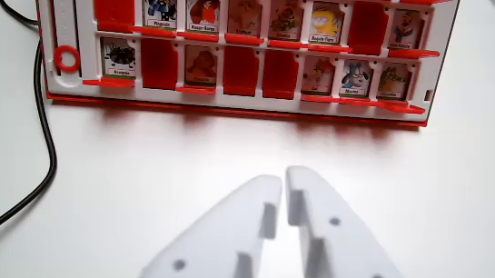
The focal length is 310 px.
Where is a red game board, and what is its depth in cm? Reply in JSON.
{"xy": [248, 20], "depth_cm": 24.0}
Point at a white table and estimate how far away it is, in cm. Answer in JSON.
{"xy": [430, 211], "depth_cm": 23.7}
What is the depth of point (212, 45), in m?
0.243
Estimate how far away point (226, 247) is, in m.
0.068
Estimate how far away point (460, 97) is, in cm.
29.6
